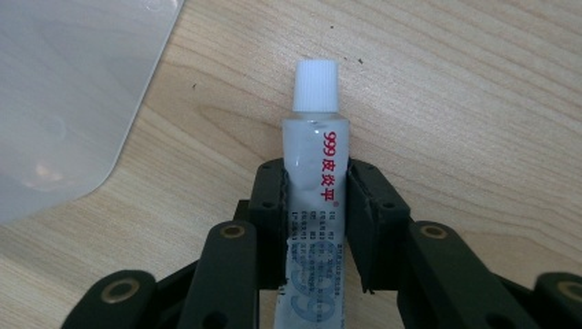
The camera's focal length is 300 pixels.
How far from the camera would you say the point at x=245, y=76 is, in cm? A rough figure will do.
11

How far is the point at x=117, y=173 from where the picture was taken, in cm? A rough figure will do.
12

Work out how far the point at x=188, y=185 is from the camera's viewpoint. I need it in cm. A rough figure will do.
12

At what distance from the camera does the point at x=81, y=199 appear, in cm? A rough figure will do.
12

How far into the scene is the point at x=37, y=259, counting from the camera, in cm? A rough figure will do.
12

If you measured straight from the point at x=188, y=185 to the point at x=92, y=250 with a ruler, what would you get, in cm? A rough figure will do.
5

